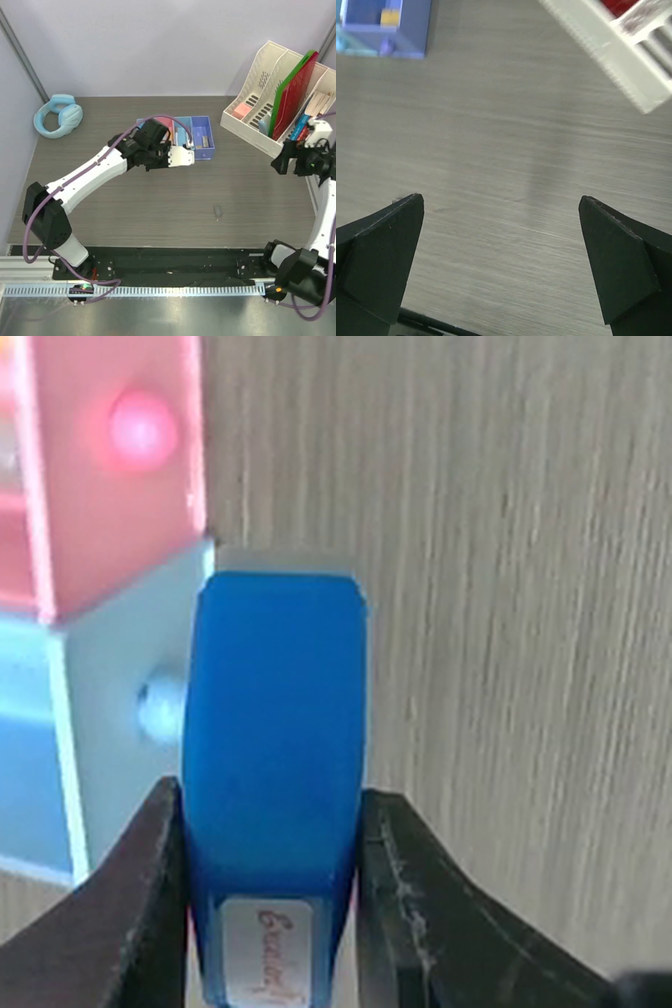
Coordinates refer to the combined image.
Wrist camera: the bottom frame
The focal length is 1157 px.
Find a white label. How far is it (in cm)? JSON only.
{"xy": [274, 947], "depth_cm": 13.6}
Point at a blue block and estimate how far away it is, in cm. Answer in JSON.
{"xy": [274, 724], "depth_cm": 12.9}
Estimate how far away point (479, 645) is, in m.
0.308
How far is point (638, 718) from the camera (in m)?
0.297
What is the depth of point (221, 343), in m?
0.308
